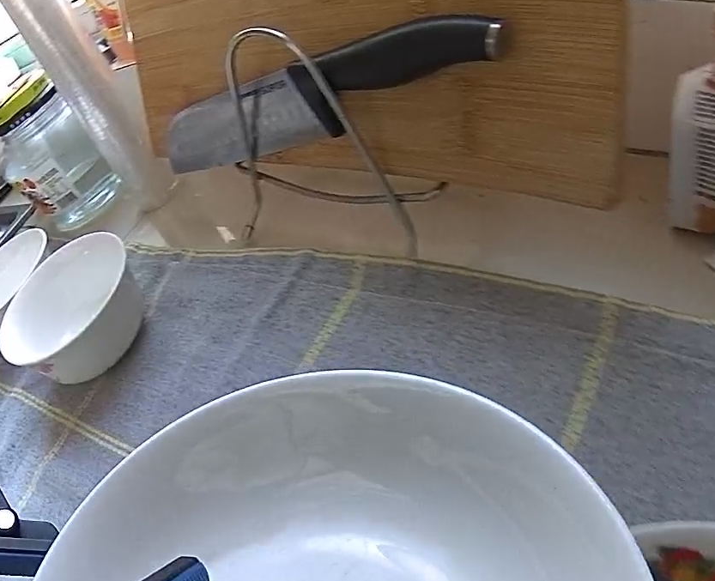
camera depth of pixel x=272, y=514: 0.16 metres
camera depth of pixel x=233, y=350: 0.37 metres
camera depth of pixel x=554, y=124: 0.27 metres
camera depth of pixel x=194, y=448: 0.16 metres
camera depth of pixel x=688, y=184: 0.29 metres
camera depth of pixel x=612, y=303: 0.29 metres
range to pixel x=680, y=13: 0.29 metres
